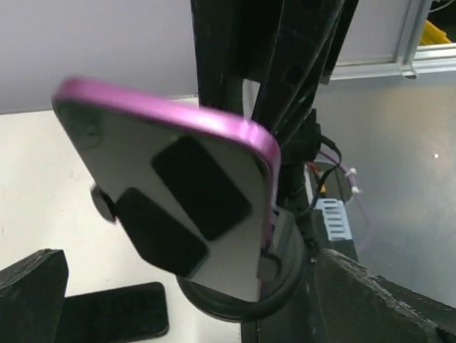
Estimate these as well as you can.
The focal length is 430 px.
(1) gap between jaw tips and the purple phone at (182, 160)?
Solution: 3.8 cm
(2) How much further along its pointing direction must the tool tip go to reach the level of the black phone at (117, 316)?
Solution: 15.2 cm
(3) lateral delta fingertips to the black phone at (117, 316)
Solution: 9.0 cm to the left
